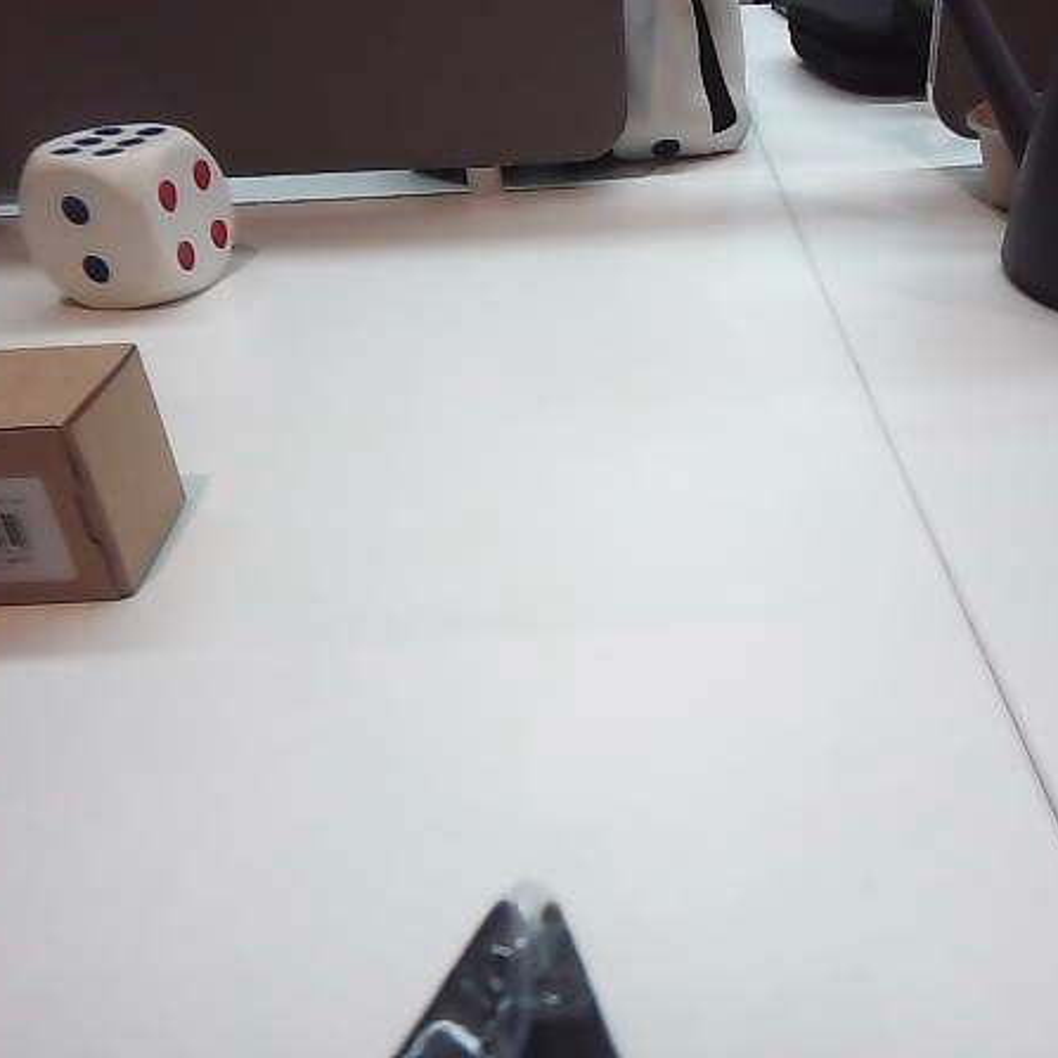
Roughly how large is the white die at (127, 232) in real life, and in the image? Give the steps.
Real span ≈ 10.4 cm
Opposite edges: (127, 124), (127, 308)
Apparent span = 308 - 124 = 184 px
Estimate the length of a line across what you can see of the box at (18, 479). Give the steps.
Real span ≈ 9.1 cm
Opposite edges: (14, 349), (23, 604)
Apparent span = √((23 - 14)² + (604 - 349)²) = 255 px
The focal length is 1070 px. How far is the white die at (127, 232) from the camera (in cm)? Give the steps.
Distance = focal length · real span / apparent span = 1070 · 10.4 / 184 = 60.5 cm
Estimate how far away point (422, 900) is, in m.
0.261
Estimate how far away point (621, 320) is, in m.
0.554
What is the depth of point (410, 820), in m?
0.282
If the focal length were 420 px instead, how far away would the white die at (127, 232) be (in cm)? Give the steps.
Distance = focal length · real span / apparent span = 420 · 10.4 / 184 = 23.7 cm
